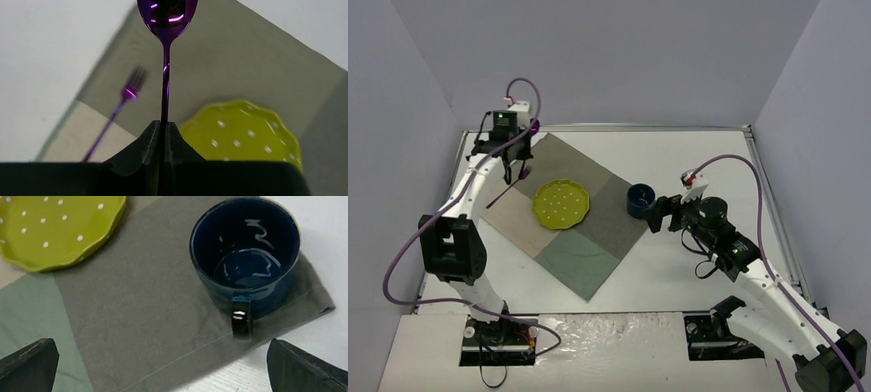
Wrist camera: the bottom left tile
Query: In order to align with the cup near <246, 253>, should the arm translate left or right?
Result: Looks like right.
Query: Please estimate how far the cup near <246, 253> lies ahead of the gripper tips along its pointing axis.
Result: Looks like 18.9 centimeters.
